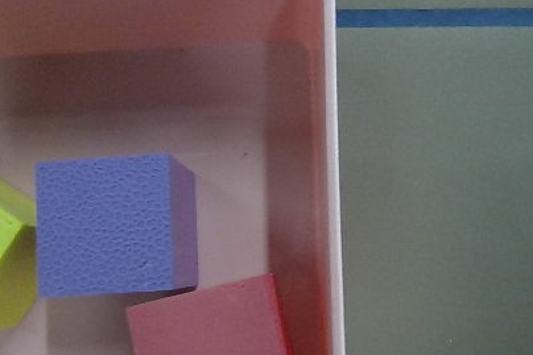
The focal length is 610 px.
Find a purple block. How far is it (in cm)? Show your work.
Position in the image: (116, 218)
Edge pixels: (112, 157), (120, 292)
Size in the image = √((120 − 112)² + (292 − 157)²) = 135 px
Actual size ≈ 6.0 cm
Distance = focal length × actual size / size in the image = 610 × 6.0 / 135 = 27.1 cm
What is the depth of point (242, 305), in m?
0.269
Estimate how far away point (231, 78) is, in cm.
33.5
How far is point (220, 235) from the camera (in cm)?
33.1
